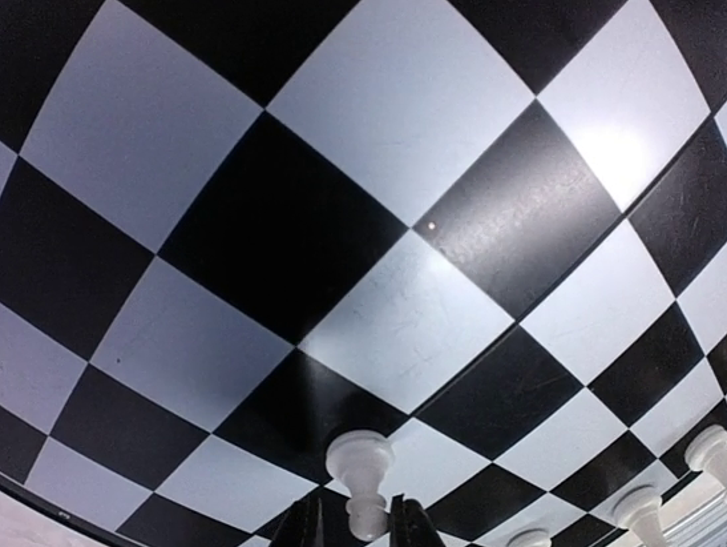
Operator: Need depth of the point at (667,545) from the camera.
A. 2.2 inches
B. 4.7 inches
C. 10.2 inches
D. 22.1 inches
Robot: B
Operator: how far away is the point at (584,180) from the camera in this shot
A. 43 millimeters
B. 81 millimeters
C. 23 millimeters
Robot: B
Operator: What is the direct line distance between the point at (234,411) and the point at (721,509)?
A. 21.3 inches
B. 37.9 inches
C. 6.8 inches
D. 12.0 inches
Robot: D
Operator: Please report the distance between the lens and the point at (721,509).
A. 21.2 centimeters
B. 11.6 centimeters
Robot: A
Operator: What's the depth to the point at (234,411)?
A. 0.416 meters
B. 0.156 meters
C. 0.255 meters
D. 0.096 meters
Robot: D
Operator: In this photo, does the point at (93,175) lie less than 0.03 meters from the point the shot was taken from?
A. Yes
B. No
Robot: B
